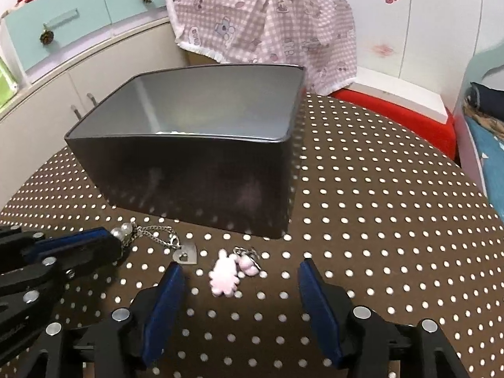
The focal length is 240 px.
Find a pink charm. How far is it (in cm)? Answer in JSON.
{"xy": [224, 280], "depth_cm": 11.9}
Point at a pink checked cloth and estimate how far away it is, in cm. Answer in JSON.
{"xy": [287, 18], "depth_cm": 57.9}
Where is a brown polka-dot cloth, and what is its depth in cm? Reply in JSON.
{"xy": [394, 225], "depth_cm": 13.3}
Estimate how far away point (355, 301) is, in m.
0.110
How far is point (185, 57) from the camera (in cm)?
88.0
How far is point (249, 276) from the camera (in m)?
0.128
